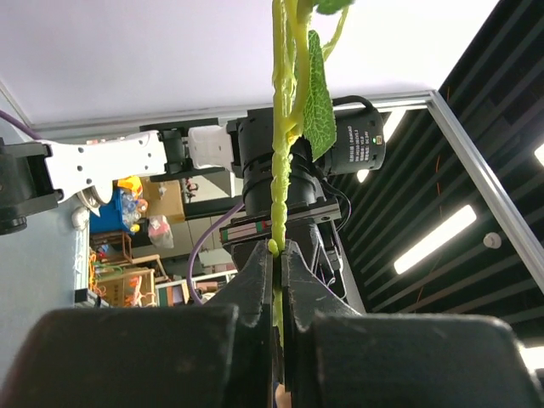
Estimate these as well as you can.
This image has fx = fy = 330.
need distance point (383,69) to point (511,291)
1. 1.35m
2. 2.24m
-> 2
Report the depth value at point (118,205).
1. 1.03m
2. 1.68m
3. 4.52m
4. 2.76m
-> 4
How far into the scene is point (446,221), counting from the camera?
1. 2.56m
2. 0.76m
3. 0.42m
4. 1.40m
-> 1
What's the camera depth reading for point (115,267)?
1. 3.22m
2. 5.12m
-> 1
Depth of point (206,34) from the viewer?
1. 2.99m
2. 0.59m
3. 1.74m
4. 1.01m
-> 2
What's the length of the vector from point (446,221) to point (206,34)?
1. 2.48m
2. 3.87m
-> 1
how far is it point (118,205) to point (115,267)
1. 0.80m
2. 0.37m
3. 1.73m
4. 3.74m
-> 1
